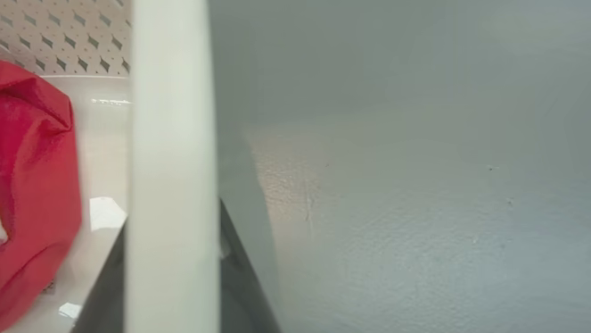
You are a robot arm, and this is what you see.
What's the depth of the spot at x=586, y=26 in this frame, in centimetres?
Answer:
21.7cm
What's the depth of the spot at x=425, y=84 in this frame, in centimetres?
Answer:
21.4cm
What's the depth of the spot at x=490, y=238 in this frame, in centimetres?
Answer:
19.7cm
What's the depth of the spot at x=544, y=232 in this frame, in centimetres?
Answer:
19.7cm
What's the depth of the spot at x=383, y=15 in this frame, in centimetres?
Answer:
22.3cm
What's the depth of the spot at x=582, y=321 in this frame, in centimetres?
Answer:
18.9cm
